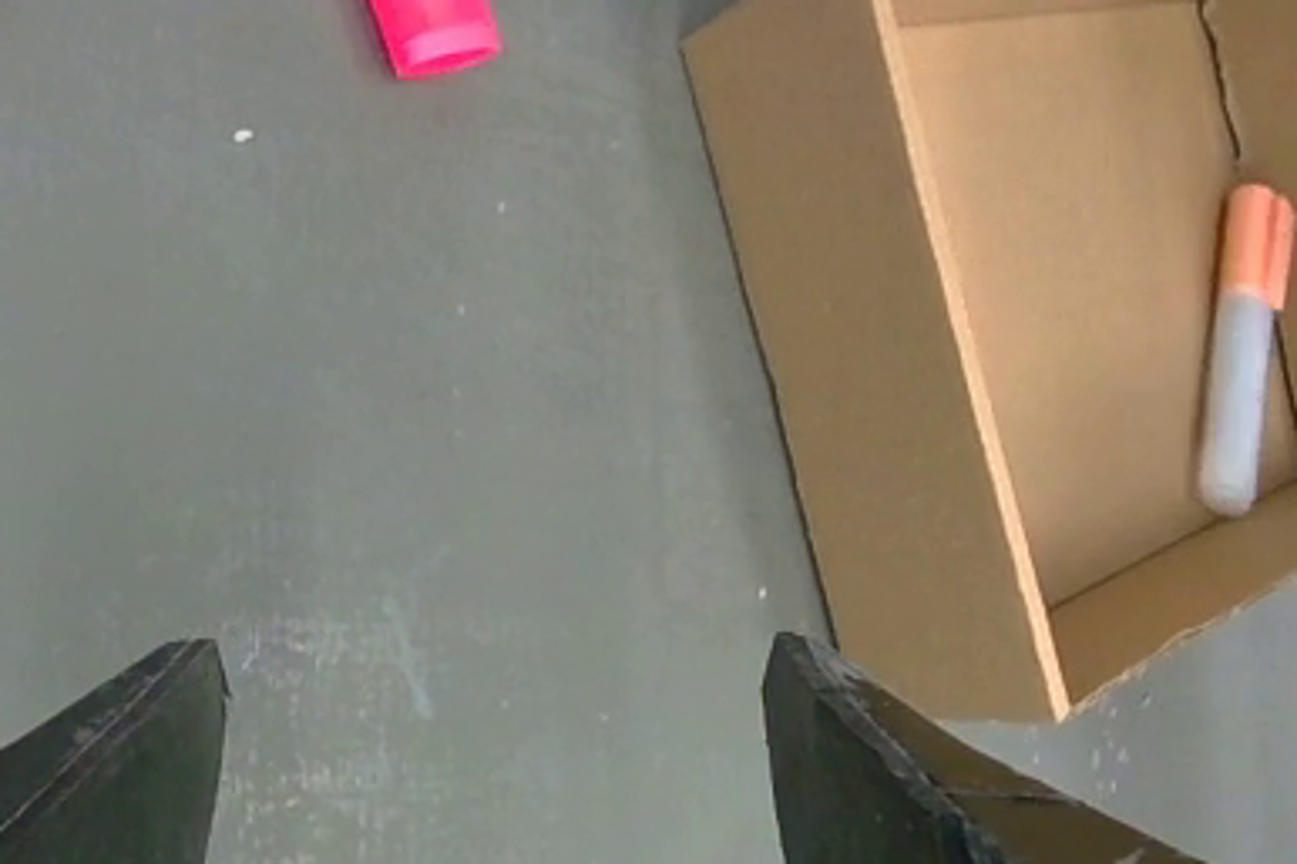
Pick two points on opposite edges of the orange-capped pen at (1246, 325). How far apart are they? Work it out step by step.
Actual size: about 11.9 cm
Edge pixels: (1225, 516), (1263, 182)
Size in pixels = sqrt((1263 - 1225)^2 + (516 - 182)^2) = 336 px
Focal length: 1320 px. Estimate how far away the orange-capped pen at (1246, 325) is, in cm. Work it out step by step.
Depth = focal length * actual size / size in pixels = 1320 * 11.9 / 336 = 46.8 cm
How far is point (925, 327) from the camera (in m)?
0.293
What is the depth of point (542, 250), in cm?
30.6
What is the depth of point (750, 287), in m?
0.337
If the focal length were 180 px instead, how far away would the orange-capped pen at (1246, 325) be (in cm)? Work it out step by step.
Depth = focal length * actual size / size in pixels = 180 * 11.9 / 336 = 6.4 cm
